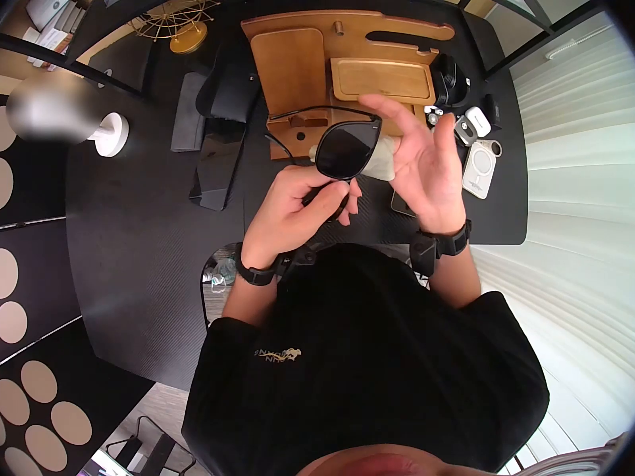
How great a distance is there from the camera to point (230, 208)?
0.407 meters

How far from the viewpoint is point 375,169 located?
0.800 feet

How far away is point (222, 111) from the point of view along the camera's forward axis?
1.200 ft

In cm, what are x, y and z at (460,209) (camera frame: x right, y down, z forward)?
(16.5, -3.3, 24.5)

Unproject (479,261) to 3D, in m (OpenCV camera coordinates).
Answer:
(0.520, 0.074, 0.653)

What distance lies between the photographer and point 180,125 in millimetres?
364

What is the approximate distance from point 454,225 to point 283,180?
0.204 meters

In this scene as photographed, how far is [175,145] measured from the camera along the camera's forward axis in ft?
1.229

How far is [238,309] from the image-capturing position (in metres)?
0.341

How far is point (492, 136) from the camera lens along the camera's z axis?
363 mm

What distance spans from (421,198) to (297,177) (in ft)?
0.462

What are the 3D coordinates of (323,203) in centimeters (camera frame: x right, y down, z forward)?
(0.5, -3.1, 21.6)

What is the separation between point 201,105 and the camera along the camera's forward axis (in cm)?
35.5

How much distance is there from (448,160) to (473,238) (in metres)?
0.597

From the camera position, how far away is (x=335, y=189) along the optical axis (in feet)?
0.724
